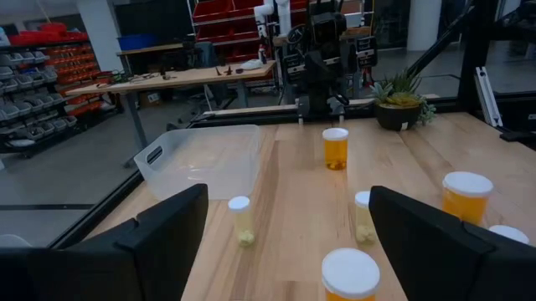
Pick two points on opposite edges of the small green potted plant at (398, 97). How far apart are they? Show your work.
Physical size ≈ 11.9 cm
Endpoints: (390, 79), (411, 126)
Apparent size = sqrt((411 - 390)^2 + (126 - 79)^2) = 51 px
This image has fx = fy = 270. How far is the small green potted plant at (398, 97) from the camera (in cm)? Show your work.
Distance = focal length * physical size / apparent size = 270 * 11.9 / 51 = 63.0 cm
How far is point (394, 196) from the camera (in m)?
0.092
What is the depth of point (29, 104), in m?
3.499
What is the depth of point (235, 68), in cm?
249.8
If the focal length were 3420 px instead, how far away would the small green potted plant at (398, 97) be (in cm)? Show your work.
Distance = focal length * physical size / apparent size = 3420 * 11.9 / 51 = 798.0 cm
